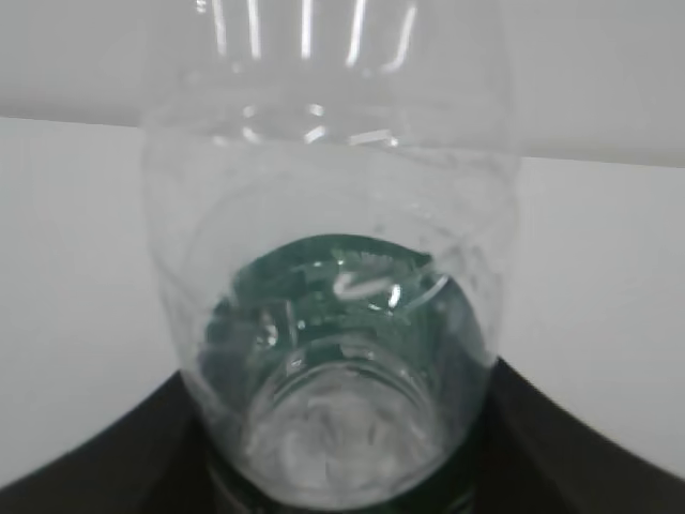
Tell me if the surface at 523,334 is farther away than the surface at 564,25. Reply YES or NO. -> NO
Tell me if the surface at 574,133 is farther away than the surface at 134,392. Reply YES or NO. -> YES
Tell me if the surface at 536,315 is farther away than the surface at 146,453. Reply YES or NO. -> YES
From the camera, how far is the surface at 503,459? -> 0.080 meters
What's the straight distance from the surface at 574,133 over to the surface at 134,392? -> 0.300 meters
